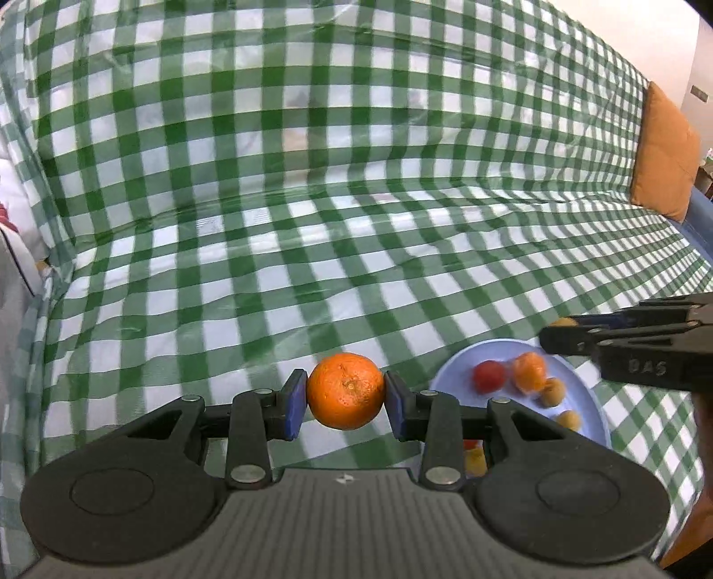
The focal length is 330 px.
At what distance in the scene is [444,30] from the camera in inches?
14.36

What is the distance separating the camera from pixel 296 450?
0.239 m

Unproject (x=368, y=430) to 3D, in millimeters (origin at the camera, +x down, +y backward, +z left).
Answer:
(111, -258, -17)

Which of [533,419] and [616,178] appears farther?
[616,178]

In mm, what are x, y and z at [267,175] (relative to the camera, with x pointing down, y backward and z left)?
(-164, -415, 108)

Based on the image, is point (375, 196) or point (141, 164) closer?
point (141, 164)

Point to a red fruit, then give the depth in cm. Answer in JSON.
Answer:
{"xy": [489, 375], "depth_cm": 27.5}

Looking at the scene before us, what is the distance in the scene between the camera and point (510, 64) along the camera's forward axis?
1.382 ft

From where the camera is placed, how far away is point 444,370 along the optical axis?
27.0 centimetres

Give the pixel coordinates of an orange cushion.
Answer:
[664, 156]

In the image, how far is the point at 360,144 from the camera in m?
0.437

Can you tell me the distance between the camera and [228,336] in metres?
0.295

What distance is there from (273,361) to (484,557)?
264 mm

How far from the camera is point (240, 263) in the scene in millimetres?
359

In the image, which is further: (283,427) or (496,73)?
(496,73)

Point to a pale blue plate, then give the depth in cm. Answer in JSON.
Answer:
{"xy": [450, 377], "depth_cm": 27.6}

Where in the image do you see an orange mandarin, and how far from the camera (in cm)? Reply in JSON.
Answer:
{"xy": [346, 391], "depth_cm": 13.7}

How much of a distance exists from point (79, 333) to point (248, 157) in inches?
11.73

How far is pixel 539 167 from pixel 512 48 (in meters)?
0.257

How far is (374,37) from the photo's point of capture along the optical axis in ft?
1.134

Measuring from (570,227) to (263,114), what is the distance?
22.45 inches
